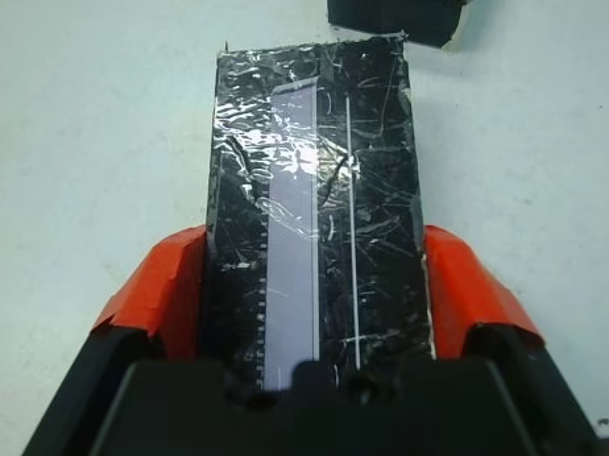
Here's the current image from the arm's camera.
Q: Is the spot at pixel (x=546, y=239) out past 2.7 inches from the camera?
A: Yep
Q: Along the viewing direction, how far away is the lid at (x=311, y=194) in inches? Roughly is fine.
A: 4
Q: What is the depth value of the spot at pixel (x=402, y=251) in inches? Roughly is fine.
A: 4
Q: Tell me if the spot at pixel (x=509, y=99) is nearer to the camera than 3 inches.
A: Nope
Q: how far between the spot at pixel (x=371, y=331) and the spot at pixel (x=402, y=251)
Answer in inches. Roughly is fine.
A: 1
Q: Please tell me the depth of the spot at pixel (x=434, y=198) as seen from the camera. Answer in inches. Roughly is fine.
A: 5
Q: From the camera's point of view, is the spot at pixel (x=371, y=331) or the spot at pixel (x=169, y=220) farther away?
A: spot at pixel (x=169, y=220)
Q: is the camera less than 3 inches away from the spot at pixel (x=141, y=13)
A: Nope
